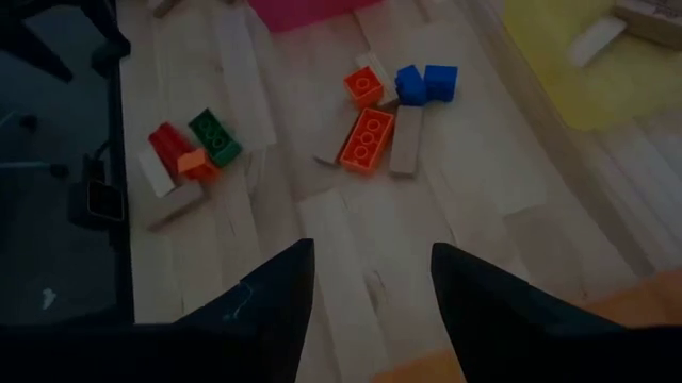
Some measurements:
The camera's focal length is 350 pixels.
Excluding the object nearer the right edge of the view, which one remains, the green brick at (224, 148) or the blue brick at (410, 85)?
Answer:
the green brick
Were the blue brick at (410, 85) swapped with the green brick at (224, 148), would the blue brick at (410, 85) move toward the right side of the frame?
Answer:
no
